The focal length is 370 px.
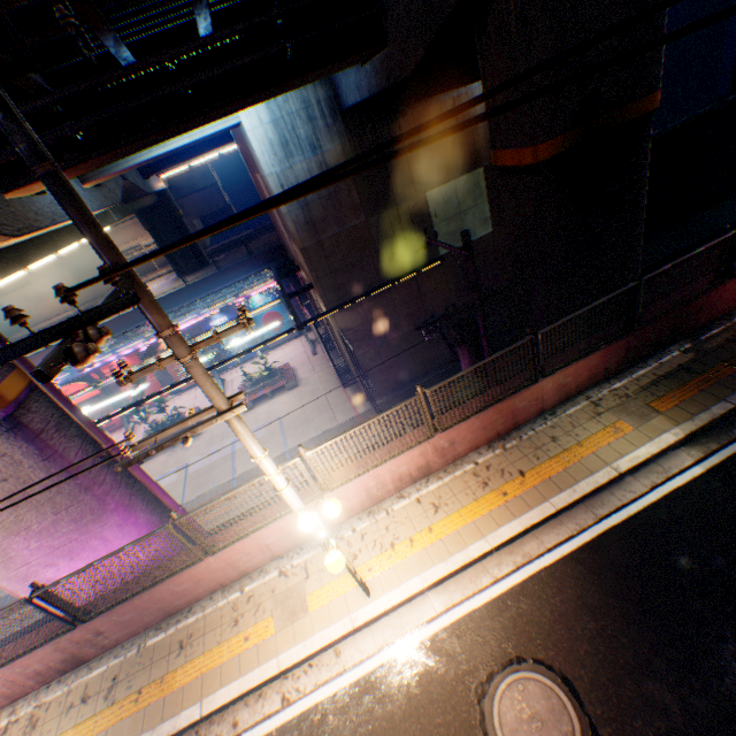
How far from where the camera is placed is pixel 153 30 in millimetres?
7449

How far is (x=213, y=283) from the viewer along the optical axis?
2650 centimetres

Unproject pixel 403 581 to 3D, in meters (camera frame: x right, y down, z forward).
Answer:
(0.63, 3.81, 6.57)

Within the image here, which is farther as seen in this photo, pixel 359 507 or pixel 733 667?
pixel 359 507

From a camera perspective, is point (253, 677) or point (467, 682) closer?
point (467, 682)

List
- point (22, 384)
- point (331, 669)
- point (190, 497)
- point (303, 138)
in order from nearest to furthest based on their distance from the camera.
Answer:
1. point (331, 669)
2. point (22, 384)
3. point (303, 138)
4. point (190, 497)

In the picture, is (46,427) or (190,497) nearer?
(46,427)

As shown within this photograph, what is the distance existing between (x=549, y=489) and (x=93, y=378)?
2890 cm

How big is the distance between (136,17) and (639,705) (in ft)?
44.0

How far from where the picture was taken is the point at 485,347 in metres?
9.77

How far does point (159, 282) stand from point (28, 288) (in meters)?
15.2

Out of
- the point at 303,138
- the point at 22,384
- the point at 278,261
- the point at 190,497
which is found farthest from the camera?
the point at 278,261

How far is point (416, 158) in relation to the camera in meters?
15.7

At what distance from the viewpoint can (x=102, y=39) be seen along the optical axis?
6.50 m

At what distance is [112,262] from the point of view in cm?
385

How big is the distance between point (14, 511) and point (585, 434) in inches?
453

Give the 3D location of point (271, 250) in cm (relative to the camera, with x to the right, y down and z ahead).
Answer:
(-698, -857, 2677)

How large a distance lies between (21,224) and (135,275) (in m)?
6.94

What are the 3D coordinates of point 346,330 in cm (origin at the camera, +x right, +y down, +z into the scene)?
(-106, -186, 1831)

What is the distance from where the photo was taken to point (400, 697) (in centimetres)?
548

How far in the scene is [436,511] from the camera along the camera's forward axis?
24.4 feet

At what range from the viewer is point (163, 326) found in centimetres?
429

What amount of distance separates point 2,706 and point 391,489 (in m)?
8.56
